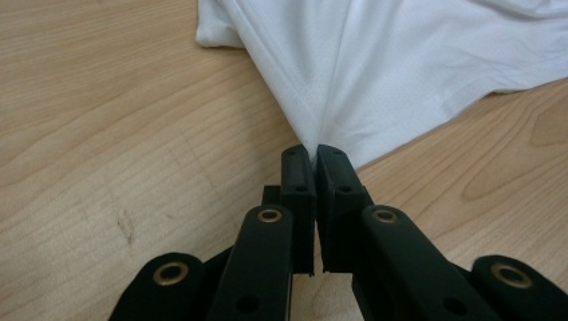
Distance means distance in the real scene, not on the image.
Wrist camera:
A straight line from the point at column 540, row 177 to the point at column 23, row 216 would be 0.237 m long.
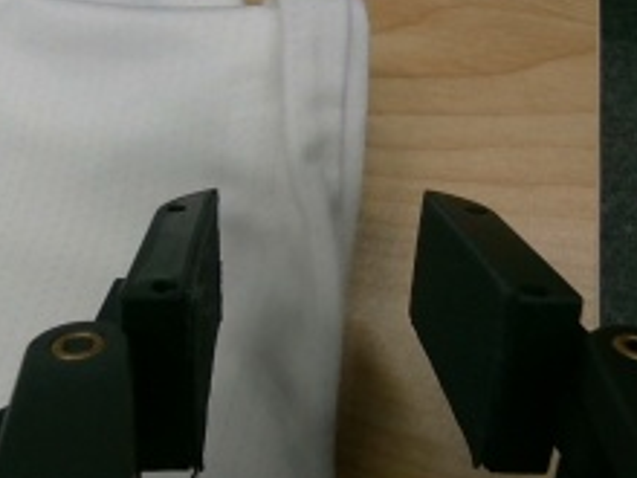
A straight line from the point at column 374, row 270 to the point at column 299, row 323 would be 0.026 m long.
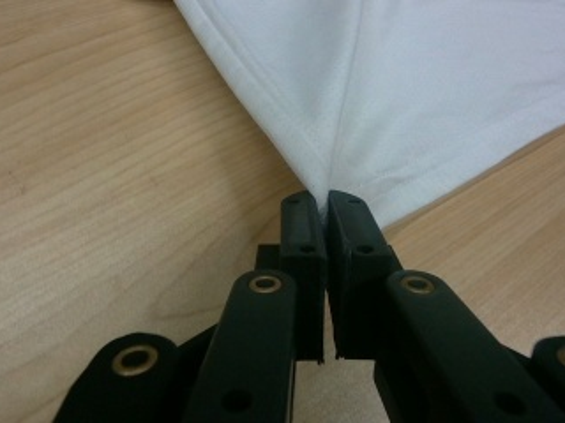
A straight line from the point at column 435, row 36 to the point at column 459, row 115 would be 0.044 m long.
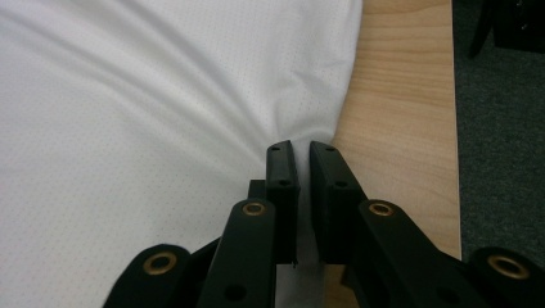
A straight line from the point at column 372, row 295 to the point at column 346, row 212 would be 0.021 m long.
